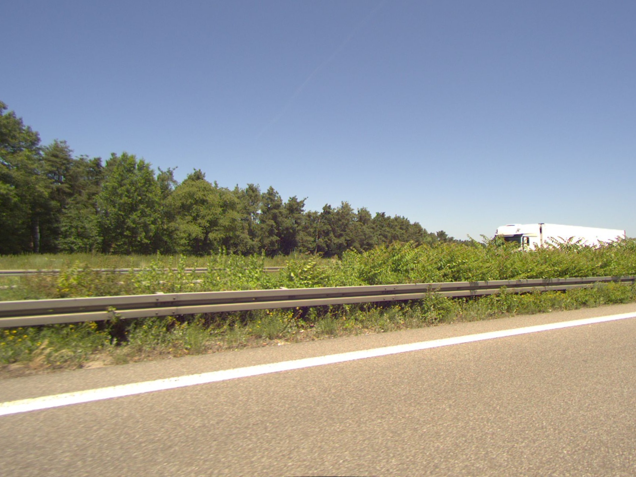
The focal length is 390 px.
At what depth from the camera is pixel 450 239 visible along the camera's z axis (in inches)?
369

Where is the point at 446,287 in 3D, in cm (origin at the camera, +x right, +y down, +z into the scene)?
(277, 102, 830)

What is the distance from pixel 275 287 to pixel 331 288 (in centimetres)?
97

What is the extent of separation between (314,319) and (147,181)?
61.2 m

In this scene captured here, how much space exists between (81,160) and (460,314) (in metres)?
66.7

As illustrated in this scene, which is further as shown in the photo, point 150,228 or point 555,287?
point 150,228

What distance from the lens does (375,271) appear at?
313 inches

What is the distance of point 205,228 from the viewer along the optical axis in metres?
64.9

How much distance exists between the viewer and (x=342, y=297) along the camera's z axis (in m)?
7.01

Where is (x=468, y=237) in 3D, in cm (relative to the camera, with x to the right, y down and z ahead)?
(454, -2, 1166)

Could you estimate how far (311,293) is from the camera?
6.75m

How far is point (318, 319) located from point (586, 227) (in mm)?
36489

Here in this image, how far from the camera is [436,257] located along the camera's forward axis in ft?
28.2

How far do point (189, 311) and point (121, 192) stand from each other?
185 feet

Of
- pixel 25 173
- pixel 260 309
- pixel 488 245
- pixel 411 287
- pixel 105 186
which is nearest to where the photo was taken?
pixel 260 309

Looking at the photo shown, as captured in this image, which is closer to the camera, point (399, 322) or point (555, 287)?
point (399, 322)

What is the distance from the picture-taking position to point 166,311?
221 inches

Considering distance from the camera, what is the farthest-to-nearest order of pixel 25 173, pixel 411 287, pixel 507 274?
pixel 25 173 > pixel 507 274 > pixel 411 287

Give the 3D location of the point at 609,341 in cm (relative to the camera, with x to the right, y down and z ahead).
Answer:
(463, 158, 605)

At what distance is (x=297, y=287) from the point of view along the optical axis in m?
6.54

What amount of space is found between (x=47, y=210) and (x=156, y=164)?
2141 cm

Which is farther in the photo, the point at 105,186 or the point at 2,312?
the point at 105,186

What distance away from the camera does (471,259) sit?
9178mm
